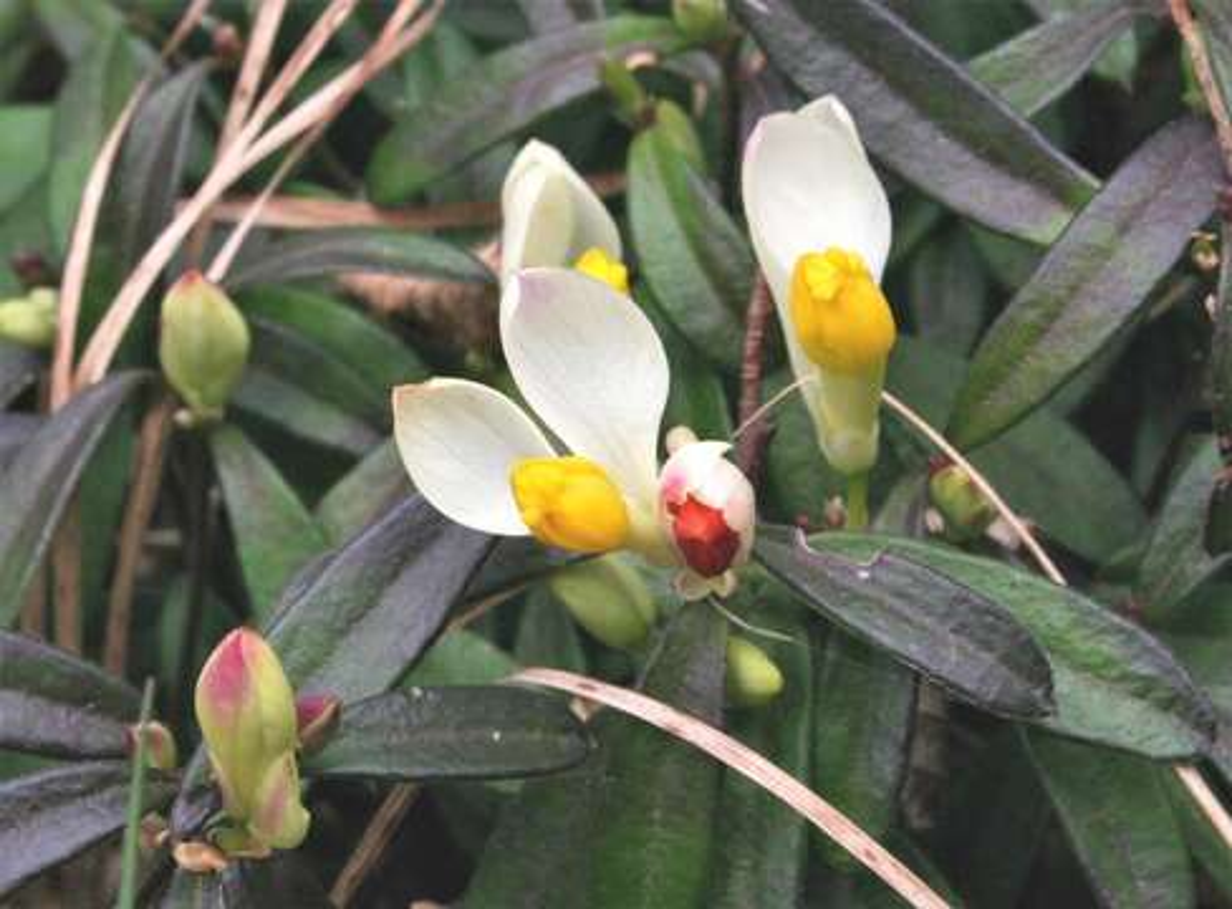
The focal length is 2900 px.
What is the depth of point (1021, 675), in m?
0.146
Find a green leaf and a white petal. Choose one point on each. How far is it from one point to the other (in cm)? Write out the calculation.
Green leaf: at (1079, 655), depth: about 15.1 cm
White petal: at (589, 369), depth: about 15.2 cm
Gap across the image: about 3.0 cm
Depth gap = 15.2 - 15.1 = 0.1 cm
Straight-line distance = sqrt(gap across the image^2 + depth gap^2) = sqrt(3.0^2 + 0.1^2) = 3.0 cm
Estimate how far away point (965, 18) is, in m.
0.204
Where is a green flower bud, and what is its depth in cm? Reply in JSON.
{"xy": [253, 738], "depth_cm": 14.3}
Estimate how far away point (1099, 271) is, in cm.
16.3
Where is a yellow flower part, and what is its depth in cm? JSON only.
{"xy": [839, 311], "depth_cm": 15.1}
